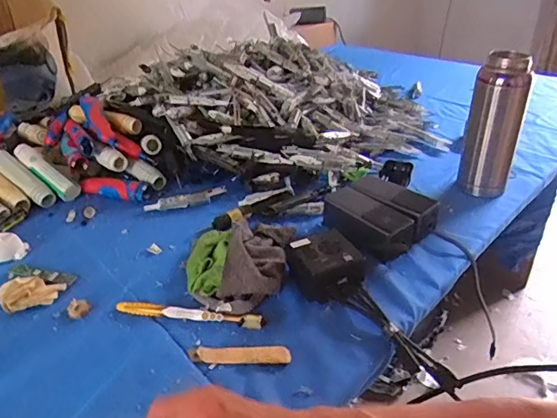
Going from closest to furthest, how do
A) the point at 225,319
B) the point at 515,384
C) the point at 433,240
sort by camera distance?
the point at 225,319, the point at 433,240, the point at 515,384

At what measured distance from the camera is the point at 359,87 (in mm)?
1033

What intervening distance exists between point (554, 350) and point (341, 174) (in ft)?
2.872

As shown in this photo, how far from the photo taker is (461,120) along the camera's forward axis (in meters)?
1.020

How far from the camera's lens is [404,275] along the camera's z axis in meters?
0.605

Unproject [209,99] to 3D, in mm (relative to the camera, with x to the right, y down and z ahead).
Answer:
(-125, -199, 861)

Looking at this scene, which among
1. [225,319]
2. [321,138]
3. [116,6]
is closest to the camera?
[225,319]

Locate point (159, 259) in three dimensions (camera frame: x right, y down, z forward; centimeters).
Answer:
(-16.4, 6.9, 65.3)

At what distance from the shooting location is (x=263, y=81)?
2.945 feet

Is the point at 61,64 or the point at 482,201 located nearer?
the point at 482,201

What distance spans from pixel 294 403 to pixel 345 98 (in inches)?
25.72

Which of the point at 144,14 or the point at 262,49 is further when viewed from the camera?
the point at 144,14

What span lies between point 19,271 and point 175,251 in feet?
0.671

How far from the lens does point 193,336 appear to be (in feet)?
1.744

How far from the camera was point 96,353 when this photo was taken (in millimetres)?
517

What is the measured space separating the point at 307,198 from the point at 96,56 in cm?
93.6

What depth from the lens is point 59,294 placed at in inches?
23.30

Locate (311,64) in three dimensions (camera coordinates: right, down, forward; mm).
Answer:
(71, -312, 1020)

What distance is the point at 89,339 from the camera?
53.4cm

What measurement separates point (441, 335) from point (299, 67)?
825 mm

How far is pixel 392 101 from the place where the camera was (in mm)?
1079

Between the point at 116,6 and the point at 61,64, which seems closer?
the point at 61,64

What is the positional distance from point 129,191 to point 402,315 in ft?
1.566
